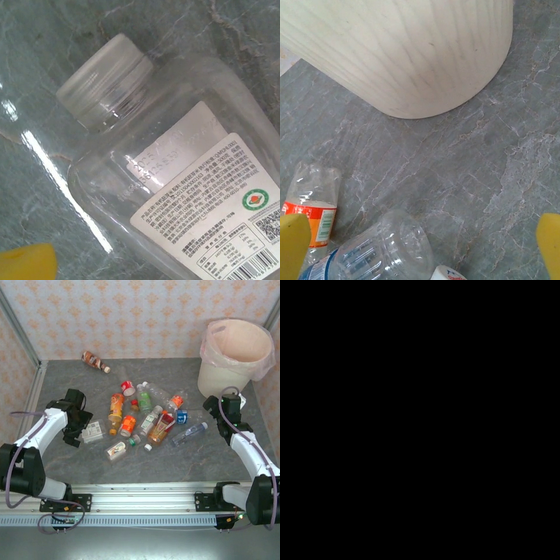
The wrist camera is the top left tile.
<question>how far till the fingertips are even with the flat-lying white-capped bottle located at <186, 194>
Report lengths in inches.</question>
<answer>about 1 inch</answer>
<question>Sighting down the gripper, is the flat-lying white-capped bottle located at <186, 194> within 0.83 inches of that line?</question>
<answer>yes</answer>
